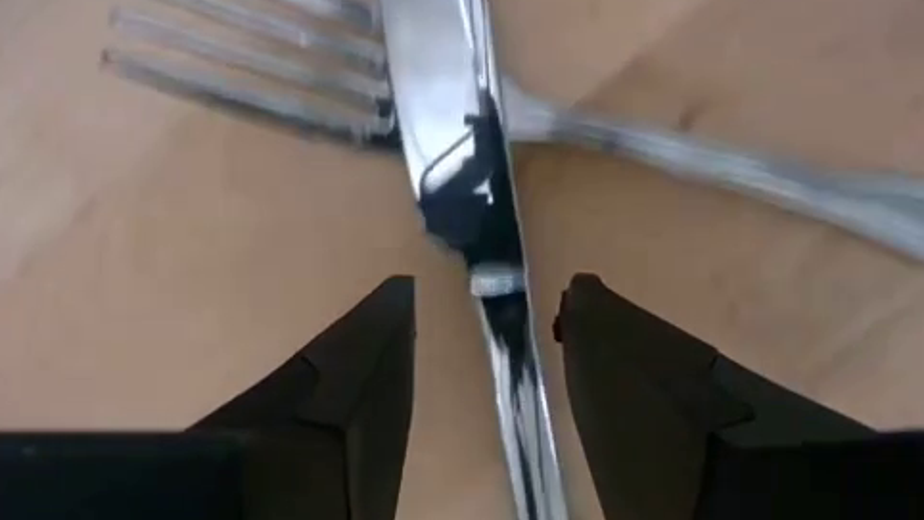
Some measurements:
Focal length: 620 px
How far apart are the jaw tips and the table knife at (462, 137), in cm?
Approx. 3.1cm.
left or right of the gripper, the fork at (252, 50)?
Left.
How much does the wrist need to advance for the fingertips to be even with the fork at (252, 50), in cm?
Approx. 2.4cm.
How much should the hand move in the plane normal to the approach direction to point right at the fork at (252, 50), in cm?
4.6cm to the left and 4.2cm up.
